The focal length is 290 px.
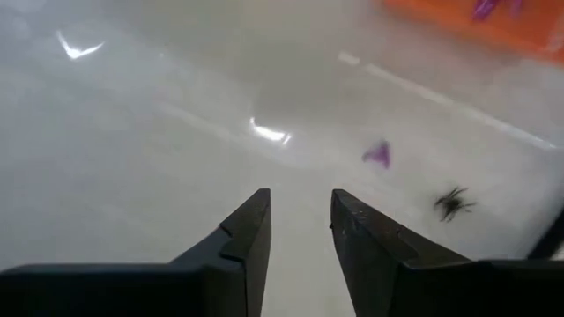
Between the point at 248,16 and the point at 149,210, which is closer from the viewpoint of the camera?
the point at 248,16

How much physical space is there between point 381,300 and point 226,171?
0.213 meters

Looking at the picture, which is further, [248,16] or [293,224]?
[293,224]

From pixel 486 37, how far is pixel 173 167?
285mm

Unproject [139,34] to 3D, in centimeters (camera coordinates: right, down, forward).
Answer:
(-12.0, -10.4, 24.3)

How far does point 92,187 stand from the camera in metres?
0.285

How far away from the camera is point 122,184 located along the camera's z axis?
281mm

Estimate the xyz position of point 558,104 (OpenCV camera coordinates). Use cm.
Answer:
(22.5, -4.2, 23.0)

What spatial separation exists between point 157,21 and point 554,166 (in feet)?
1.179

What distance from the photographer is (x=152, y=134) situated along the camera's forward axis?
265mm

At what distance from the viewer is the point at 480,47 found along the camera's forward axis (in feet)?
0.734

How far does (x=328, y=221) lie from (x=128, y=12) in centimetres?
25.4

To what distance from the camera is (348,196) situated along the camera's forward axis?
0.098 m

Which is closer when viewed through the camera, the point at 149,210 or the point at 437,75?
the point at 437,75

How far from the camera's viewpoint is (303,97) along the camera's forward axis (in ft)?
0.804

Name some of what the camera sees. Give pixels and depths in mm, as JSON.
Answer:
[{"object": "purple trinket", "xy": [377, 154], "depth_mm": 252}, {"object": "black spider", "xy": [454, 202], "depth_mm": 257}]

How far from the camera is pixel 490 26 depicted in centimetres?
21.6

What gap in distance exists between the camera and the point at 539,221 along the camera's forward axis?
0.838ft
